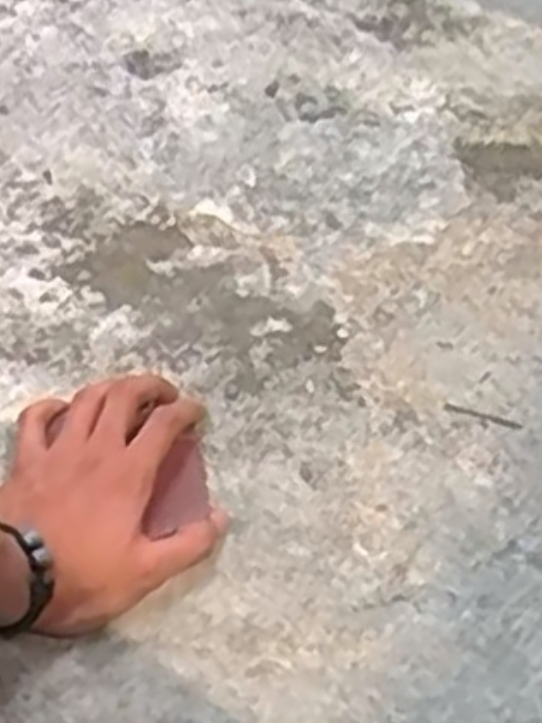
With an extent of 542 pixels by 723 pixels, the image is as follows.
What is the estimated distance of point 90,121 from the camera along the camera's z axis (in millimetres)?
901

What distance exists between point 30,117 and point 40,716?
497mm

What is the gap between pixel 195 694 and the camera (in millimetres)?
587

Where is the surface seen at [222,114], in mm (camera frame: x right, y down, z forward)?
(-38, -192, 913)

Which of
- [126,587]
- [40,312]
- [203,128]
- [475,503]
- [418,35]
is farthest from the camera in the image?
[418,35]

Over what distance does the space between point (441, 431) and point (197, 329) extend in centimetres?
17.1

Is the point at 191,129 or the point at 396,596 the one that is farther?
the point at 191,129

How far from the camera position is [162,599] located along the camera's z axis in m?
0.622

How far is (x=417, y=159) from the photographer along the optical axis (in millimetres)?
897

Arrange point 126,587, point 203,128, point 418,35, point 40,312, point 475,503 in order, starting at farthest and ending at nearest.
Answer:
1. point 418,35
2. point 203,128
3. point 40,312
4. point 475,503
5. point 126,587

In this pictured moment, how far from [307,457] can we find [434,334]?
138mm

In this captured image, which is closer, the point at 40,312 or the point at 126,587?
the point at 126,587

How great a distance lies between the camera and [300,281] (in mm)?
802

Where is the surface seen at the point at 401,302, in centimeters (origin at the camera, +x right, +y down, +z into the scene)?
(8.8, -4.0, 79.2)

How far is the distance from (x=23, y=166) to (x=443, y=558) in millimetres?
433

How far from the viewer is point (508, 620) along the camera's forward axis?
0.629 metres

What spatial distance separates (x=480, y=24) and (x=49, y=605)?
652 millimetres

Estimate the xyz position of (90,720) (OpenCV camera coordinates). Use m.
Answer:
(-0.091, 0.181, 0.575)

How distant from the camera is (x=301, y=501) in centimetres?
67.2

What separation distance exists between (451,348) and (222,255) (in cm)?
17.1

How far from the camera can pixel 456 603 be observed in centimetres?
63.5

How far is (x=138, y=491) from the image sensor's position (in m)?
0.628

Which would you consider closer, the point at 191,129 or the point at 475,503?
the point at 475,503
